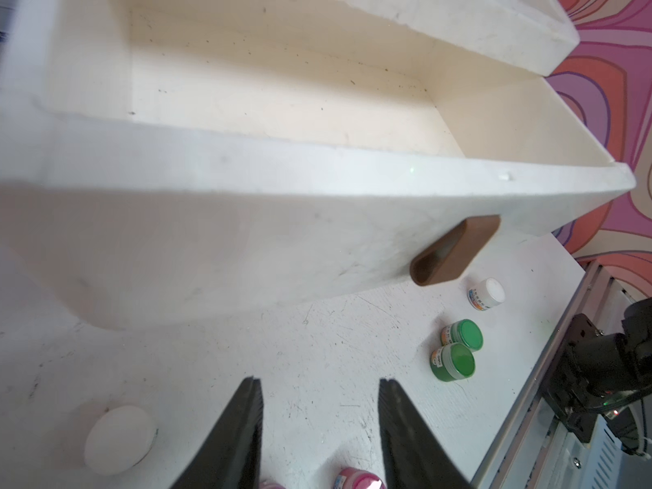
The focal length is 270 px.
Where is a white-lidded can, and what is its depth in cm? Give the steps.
Position in the image: (118, 440)
Endpoints: (97, 420), (139, 461)
Apparent size = √((139 − 97)² + (461 − 420)²) = 59 px
Physical size ≈ 3.9 cm
Depth = focal length × physical size / apparent size = 270 × 3.9 / 59 = 17.8 cm
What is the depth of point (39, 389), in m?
0.184
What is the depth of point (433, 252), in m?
0.105
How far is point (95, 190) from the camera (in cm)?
4.2
